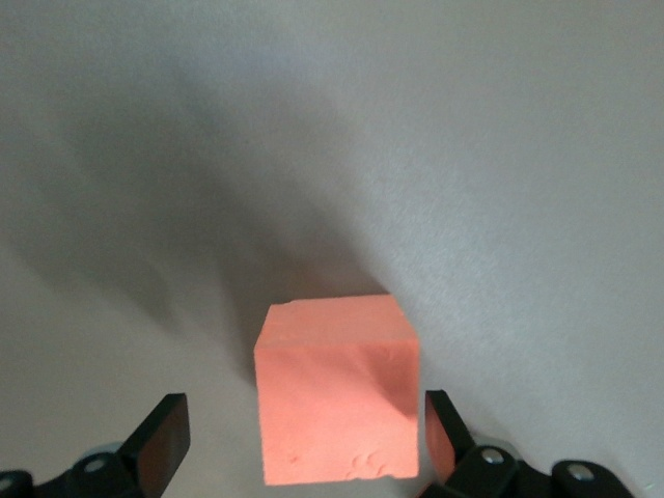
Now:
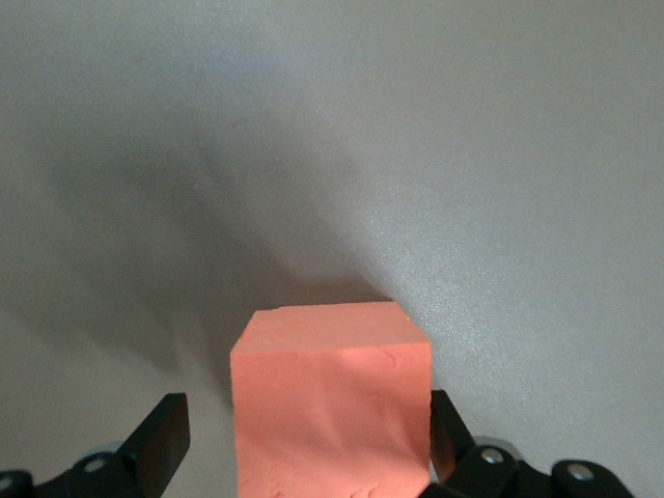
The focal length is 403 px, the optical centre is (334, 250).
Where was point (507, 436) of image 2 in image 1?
[487, 407]
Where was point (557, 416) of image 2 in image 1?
[531, 391]
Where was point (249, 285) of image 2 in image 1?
[263, 282]
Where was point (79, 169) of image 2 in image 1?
[110, 181]
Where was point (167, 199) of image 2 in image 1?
[189, 207]
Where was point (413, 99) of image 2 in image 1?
[409, 114]
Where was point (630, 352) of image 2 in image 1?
[596, 336]
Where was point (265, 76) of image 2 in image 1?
[274, 95]
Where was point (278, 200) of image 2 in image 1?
[288, 207]
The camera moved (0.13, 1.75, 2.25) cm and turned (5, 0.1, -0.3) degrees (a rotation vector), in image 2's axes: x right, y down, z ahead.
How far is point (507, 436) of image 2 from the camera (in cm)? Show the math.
In image 1: (487, 407)
Lens distortion: small
With the camera's turn undone = (487, 407) rotated by (-5, -0.1, 0.3) degrees = (491, 450)
Disparity in x = 491 - 507 = -16 px
Pixels from centre = 491 - 334 = 157 px
Depth = (focal length × move right - pixels from centre × move ahead) / disparity = (403 × 0.13 - 157 × 2.25) / (-16) = (52.39 - 353.25) / (-16) = -300.86 / (-16) = 18.8 cm
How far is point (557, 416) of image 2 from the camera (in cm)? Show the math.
In image 1: (531, 391)
Lens distortion: small
With the camera's turn undone = (531, 391) rotated by (-5, -0.1, 0.3) degrees = (536, 433)
Disparity in x = 536 - 557 = -21 px
Pixels from centre = 536 - 334 = 202 px
Depth = (focal length × move right - pixels from centre × move ahead) / disparity = (403 × 0.13 - 202 × 2.25) / (-21) = (52.39 - 454.5) / (-21) = -402.11 / (-21) = 19.1 cm
